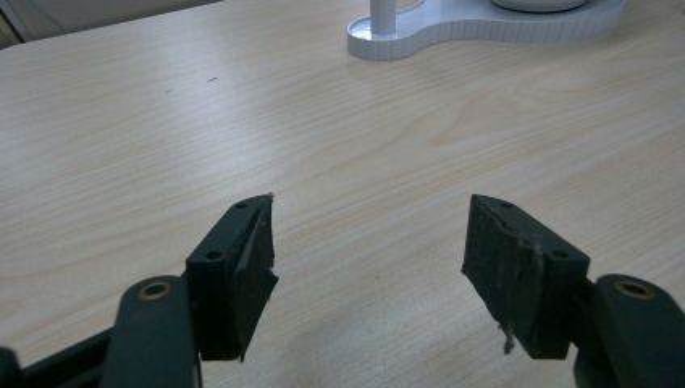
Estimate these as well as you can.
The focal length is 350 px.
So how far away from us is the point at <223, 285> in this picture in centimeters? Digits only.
6.7
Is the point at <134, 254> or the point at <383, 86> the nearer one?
point at <134, 254>
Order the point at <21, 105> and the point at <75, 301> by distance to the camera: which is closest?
point at <75, 301>
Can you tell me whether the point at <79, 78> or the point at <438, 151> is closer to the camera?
point at <438, 151>
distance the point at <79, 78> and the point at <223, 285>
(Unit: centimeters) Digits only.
29.5
